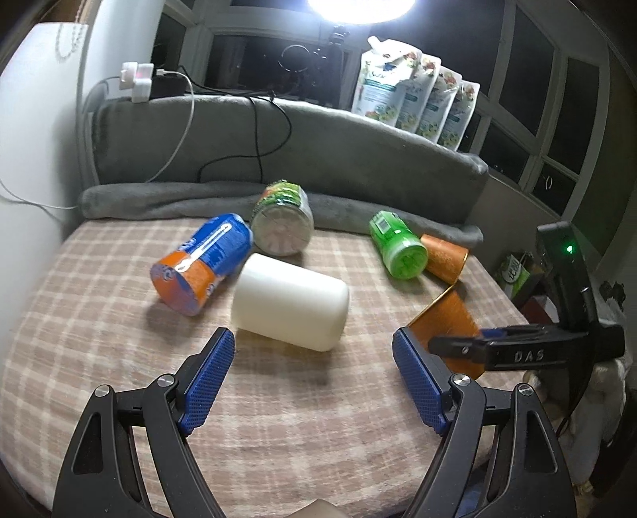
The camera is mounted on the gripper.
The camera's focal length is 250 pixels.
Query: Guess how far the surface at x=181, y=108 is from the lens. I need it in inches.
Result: 11.2 in
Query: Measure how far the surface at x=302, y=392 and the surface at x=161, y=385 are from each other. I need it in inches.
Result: 5.9 in
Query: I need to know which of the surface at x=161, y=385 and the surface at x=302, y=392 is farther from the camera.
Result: the surface at x=302, y=392
